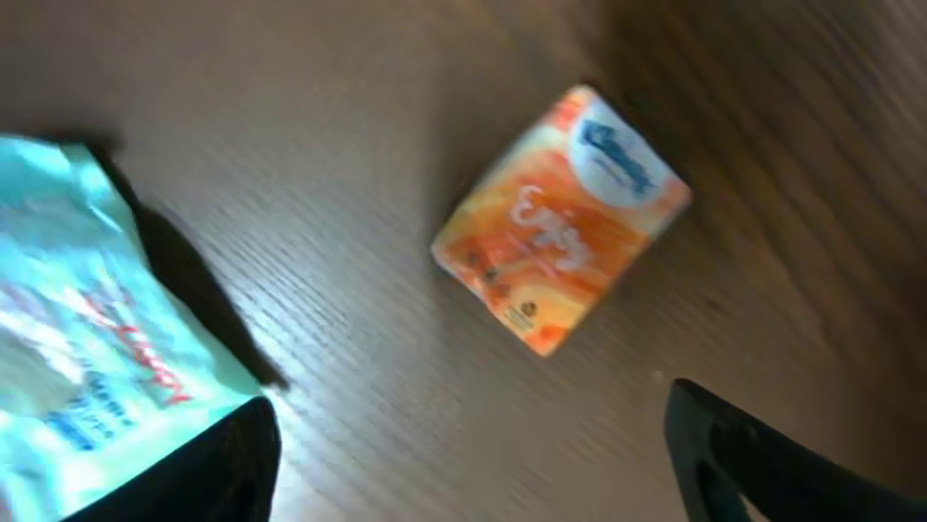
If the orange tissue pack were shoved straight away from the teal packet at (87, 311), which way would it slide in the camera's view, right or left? right
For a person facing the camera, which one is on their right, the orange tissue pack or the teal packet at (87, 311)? the teal packet
